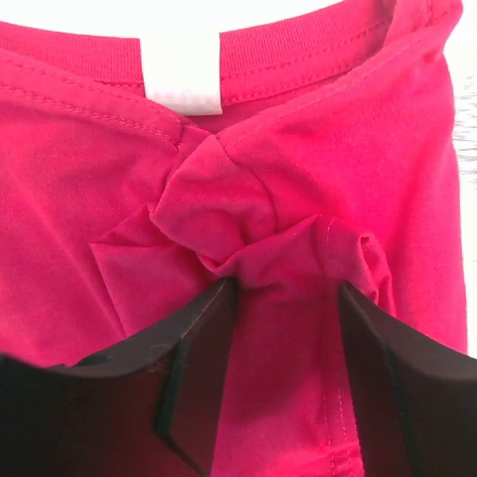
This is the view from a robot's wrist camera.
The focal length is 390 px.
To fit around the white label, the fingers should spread 2.7 centimeters.
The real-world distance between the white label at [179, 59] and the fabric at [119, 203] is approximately 5.6 centimeters.
